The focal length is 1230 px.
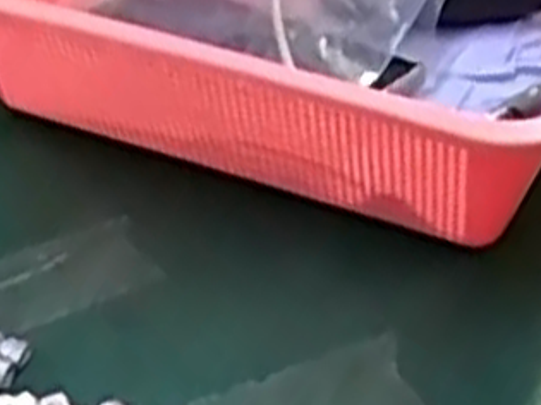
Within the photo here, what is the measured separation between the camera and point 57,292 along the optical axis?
1.576 ft

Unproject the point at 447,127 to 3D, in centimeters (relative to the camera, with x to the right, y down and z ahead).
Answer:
(6.1, -2.6, 42.9)

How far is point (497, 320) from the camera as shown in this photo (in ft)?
1.53

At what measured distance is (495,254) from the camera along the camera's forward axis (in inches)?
19.26

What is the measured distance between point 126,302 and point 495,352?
141 mm

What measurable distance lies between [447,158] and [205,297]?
0.354ft

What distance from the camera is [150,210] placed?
513mm

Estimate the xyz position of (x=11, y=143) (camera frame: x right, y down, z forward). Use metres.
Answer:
(-0.117, -0.027, 0.554)

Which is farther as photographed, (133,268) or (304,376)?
(133,268)

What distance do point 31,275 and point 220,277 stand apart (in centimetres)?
7.5

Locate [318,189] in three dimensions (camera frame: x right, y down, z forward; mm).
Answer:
(20, -5, 504)

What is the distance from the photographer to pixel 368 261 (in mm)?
493

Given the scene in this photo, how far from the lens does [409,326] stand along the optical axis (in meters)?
0.46

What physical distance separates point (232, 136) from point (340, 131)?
0.06 metres

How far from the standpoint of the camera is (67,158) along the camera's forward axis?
1.786ft

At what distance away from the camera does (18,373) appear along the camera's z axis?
17.29 inches

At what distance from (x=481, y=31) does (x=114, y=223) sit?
0.19m

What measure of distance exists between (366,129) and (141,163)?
5.01 inches

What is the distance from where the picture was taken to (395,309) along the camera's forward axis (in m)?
0.47
